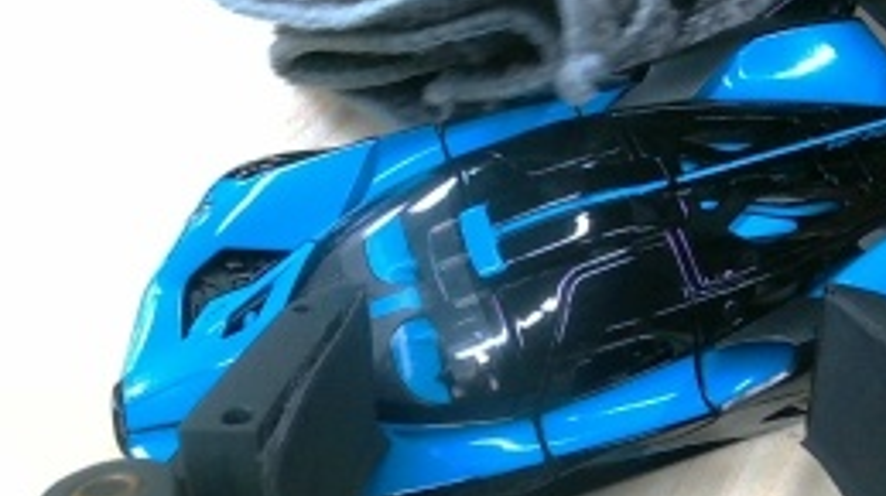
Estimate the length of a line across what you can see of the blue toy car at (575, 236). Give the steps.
Physical span ≈ 6.3 cm
Edge pixels: (531, 104), (653, 463)
Apparent span = √((653 − 531)² + (463 − 104)²) = 379 px
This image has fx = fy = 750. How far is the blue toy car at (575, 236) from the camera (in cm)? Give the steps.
Distance = focal length × physical span / apparent span = 750 × 6.3 / 379 = 12.5 cm
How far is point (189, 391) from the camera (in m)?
0.100
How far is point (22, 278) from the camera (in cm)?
14.7
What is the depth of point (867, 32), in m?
0.133
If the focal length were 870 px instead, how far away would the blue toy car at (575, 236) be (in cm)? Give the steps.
Distance = focal length × physical span / apparent span = 870 × 6.3 / 379 = 14.5 cm
